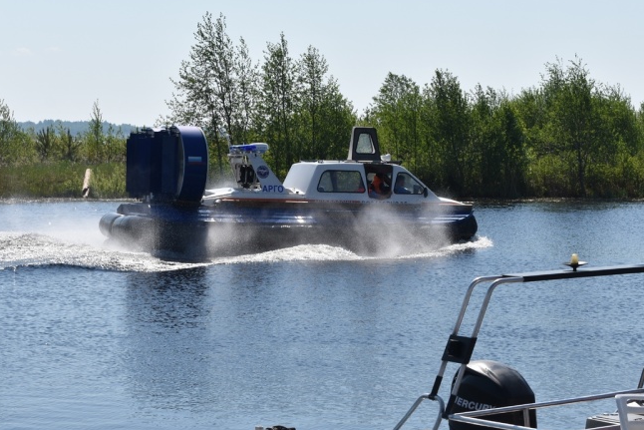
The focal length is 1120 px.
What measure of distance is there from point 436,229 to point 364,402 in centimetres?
1778

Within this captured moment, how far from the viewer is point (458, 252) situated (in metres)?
31.6

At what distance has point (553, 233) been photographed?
138 ft

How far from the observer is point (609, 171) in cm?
7507

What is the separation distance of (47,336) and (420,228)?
14.1 metres

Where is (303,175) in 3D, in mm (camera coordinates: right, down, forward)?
(-490, -1061, 29696)

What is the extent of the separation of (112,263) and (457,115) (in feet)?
166

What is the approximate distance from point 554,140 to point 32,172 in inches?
1391

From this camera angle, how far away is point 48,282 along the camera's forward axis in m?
25.1

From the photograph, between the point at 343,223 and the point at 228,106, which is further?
the point at 228,106

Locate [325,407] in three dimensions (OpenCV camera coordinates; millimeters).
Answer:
(40, 2218, 12854)

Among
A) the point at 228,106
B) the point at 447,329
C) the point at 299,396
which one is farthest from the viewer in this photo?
the point at 228,106

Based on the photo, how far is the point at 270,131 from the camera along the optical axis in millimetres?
68230

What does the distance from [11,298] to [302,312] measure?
6109mm

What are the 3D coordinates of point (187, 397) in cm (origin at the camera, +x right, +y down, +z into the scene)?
(-162, 220, 1347)

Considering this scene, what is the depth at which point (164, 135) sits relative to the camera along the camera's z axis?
1101 inches

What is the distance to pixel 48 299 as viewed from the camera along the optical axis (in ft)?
74.2

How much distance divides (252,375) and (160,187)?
13725mm

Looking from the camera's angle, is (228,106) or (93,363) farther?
(228,106)

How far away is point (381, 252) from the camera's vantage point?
2994cm

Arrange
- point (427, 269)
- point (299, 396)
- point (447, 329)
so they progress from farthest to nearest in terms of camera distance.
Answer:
point (427, 269)
point (447, 329)
point (299, 396)

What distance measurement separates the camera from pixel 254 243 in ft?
92.3

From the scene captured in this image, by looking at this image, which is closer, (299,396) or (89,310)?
(299,396)
